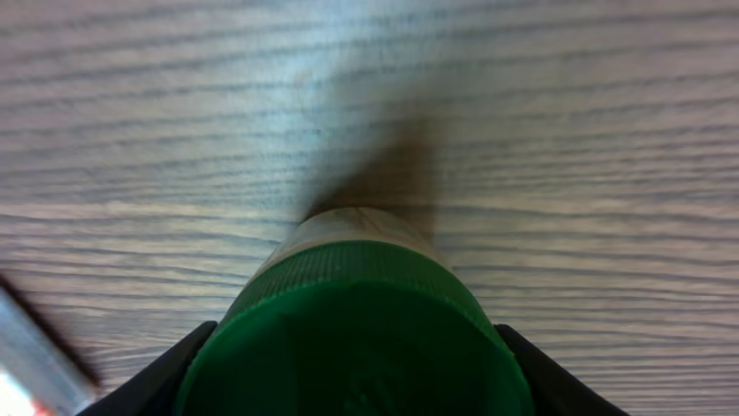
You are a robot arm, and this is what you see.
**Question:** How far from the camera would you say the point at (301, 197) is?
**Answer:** About 6.0 inches from the camera.

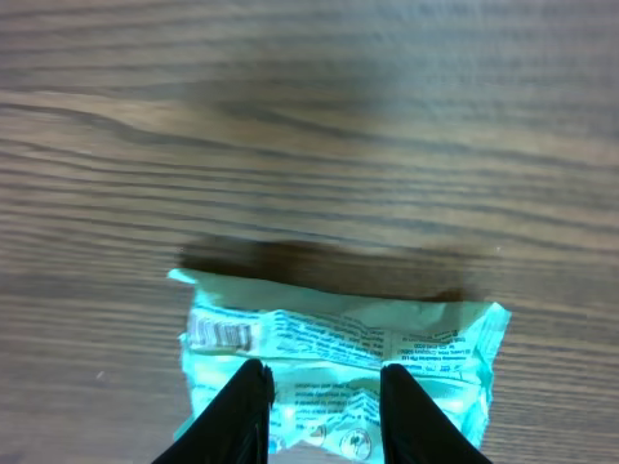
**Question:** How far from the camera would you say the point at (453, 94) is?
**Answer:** About 5.8 inches from the camera.

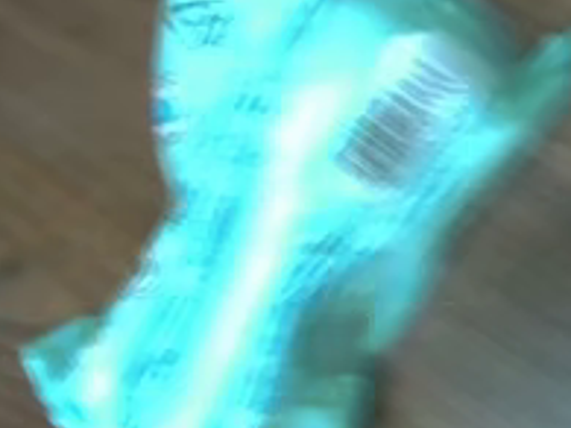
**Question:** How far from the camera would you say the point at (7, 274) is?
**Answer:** About 10.9 inches from the camera.

